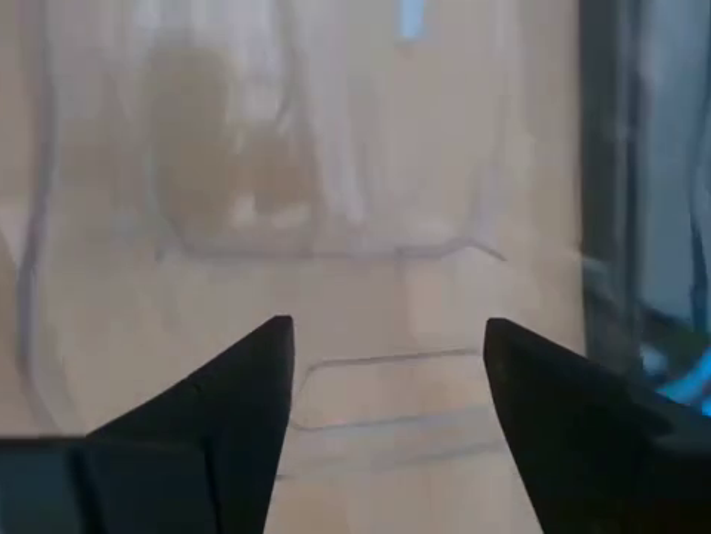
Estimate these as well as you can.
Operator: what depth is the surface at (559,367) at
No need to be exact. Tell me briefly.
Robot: About 3 in from the camera.
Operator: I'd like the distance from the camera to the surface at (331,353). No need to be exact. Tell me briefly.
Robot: Somewhere near 8 in.
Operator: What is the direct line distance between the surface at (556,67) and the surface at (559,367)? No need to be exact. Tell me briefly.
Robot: ~7 in
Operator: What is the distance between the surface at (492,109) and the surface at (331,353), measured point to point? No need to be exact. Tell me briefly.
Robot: Roughly 5 in.
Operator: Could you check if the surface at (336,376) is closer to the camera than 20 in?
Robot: yes
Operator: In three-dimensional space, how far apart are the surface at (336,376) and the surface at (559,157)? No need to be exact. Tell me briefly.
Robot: Roughly 6 in.
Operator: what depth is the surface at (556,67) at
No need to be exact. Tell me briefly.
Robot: 8 in from the camera.
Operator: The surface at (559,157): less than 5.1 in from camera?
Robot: no
